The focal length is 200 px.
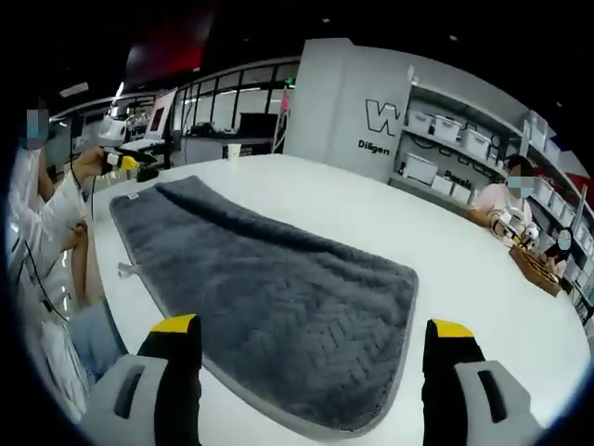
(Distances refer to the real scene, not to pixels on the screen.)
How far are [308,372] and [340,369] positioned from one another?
3.3cm

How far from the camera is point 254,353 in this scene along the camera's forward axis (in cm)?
16.5

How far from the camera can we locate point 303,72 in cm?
227.3

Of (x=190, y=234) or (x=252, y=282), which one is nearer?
(x=252, y=282)

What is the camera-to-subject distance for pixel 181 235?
30.6 centimetres

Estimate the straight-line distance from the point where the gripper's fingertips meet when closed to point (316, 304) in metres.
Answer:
0.116

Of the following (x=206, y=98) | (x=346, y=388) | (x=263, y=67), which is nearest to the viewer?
(x=346, y=388)

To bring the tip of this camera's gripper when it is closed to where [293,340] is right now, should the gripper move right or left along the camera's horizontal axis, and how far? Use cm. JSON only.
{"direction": "left", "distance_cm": 2.6}

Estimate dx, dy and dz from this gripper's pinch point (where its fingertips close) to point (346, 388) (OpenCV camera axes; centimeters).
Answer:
(2.6, 9.6, 1.4)

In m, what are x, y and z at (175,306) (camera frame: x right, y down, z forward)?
(-0.159, 0.090, 0.186)

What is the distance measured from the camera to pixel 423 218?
0.662 metres

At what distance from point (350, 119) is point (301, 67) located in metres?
1.184

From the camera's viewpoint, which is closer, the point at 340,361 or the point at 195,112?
the point at 340,361

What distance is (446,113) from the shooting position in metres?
1.743

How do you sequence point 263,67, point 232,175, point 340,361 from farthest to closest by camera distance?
point 263,67 → point 232,175 → point 340,361

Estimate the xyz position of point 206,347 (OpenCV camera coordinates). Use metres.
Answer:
(-0.103, 0.119, 0.155)

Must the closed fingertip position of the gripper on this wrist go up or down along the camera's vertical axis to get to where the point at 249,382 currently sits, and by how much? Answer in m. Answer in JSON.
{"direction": "down", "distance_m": 0.083}

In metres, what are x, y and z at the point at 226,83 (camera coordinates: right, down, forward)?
(-2.071, -3.817, 3.666)

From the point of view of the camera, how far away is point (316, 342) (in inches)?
7.42

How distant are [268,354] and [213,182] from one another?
57.8cm

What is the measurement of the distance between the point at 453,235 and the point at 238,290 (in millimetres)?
714

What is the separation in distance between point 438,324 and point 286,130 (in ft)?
10.142

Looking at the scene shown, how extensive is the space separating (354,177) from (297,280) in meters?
0.875

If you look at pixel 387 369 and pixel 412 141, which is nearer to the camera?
pixel 387 369

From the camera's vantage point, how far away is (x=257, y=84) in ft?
10.981

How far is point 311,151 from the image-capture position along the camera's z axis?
2803mm

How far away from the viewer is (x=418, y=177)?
2002mm
